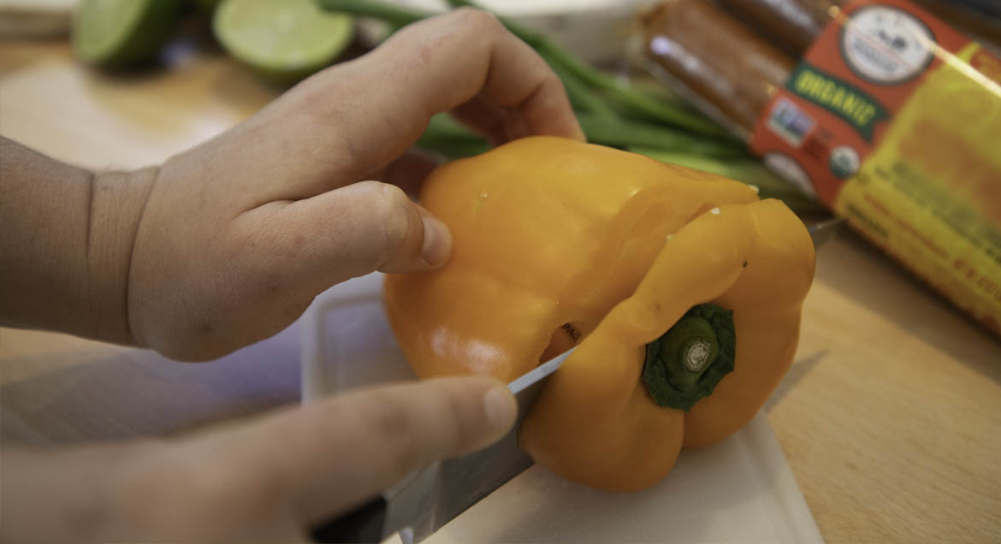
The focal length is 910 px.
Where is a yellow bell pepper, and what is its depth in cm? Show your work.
Position in the image: (611, 299)
Endpoints: (388, 275), (794, 344)
Size in the image = sqrt((794 - 388)^2 + (344 - 275)^2) = 412 px
Real size ≈ 9.7 cm
Depth = focal length * real size / size in the image = 910 * 9.7 / 412 = 21.4 cm
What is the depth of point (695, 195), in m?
0.214
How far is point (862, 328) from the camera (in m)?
0.299
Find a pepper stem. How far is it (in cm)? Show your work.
Position in the image: (690, 357)
Endpoints: (657, 403), (728, 310)
Size in the image = sqrt((728 - 657)^2 + (403 - 310)^2) = 117 px
Real size ≈ 2.8 cm
Depth = focal length * real size / size in the image = 910 * 2.8 / 117 = 21.8 cm
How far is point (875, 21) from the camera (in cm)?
31.5
